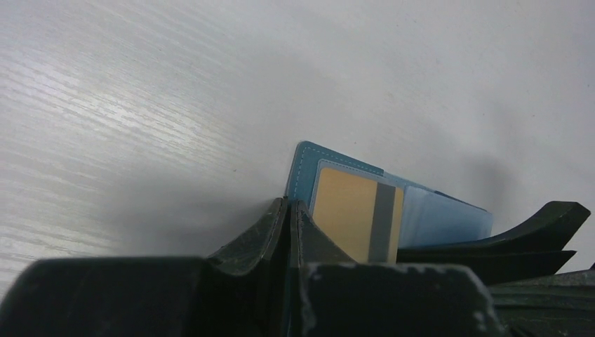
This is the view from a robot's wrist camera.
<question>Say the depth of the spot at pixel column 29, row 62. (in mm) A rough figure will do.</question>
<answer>108</answer>
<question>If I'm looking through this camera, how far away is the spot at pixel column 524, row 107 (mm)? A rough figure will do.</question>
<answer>259</answer>
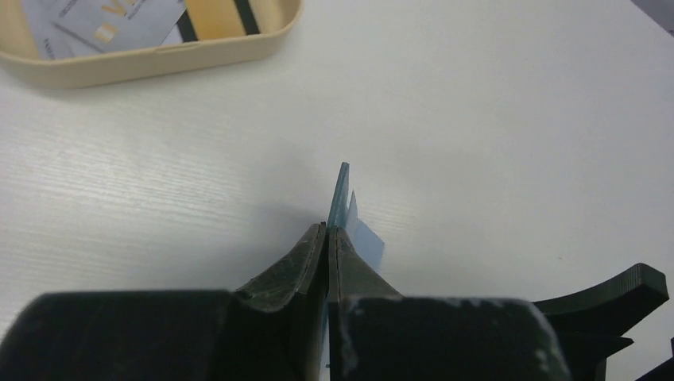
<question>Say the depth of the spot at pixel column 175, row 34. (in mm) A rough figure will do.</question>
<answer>229</answer>
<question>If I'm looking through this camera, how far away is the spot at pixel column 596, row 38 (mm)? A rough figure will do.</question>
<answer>483</answer>
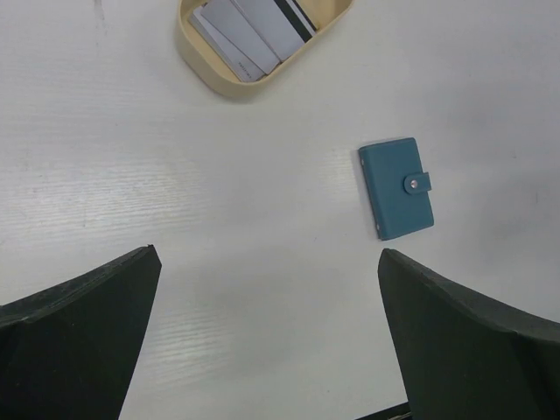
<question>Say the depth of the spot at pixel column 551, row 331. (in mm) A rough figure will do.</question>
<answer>72</answer>
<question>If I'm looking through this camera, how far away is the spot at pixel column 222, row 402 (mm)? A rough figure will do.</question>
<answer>343</answer>
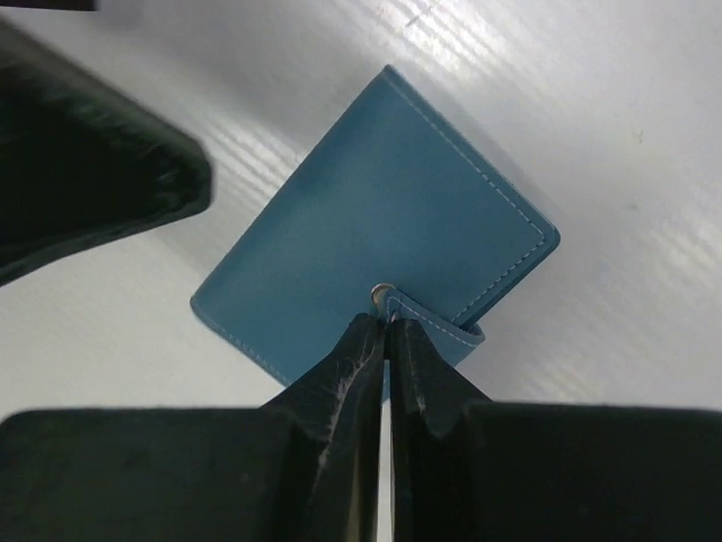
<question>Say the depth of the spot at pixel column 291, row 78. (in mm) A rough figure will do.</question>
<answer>163</answer>
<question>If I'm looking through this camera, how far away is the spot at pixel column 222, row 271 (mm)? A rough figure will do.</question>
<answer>174</answer>
